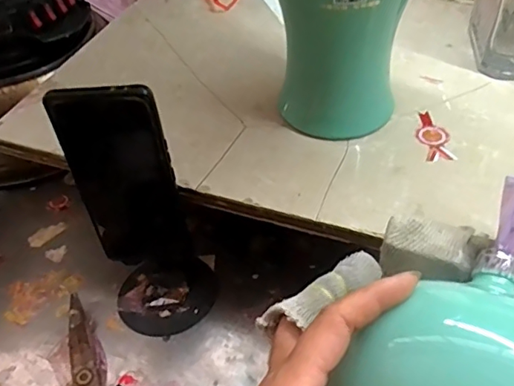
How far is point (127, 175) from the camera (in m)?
0.403
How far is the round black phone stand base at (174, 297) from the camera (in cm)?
49.2
